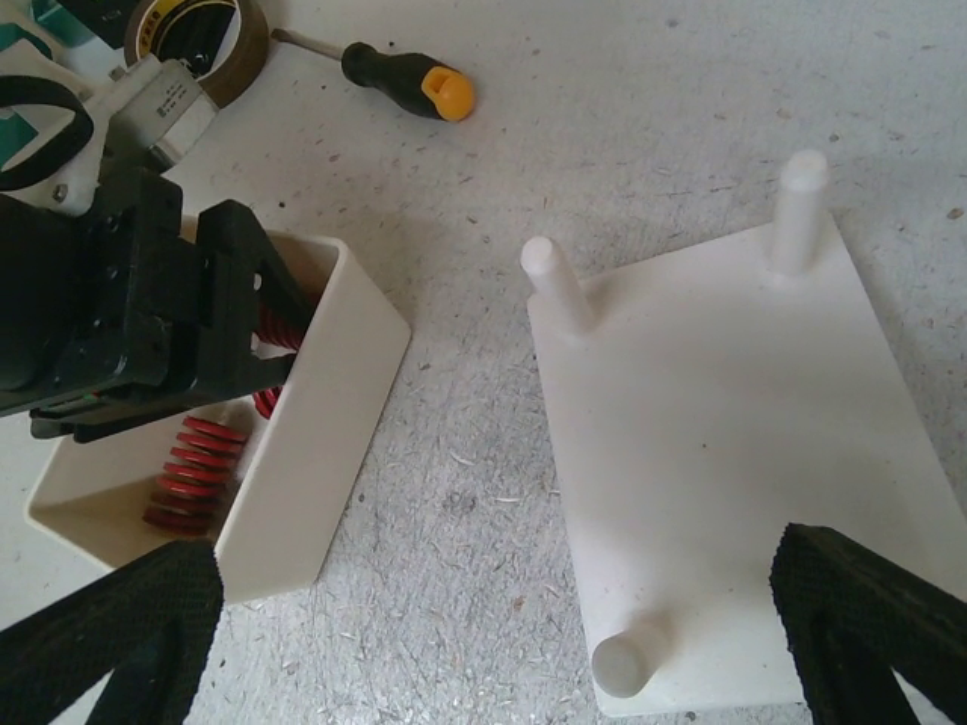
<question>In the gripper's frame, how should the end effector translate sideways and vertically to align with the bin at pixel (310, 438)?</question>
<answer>left by 6.7 centimetres / down by 5.5 centimetres</answer>
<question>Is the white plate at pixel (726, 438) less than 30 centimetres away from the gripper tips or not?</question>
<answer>yes</answer>
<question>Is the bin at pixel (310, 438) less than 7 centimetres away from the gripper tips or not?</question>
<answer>no</answer>
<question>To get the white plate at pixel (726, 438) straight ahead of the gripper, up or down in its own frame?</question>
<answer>down</answer>
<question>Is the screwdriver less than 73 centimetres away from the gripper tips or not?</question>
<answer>yes</answer>
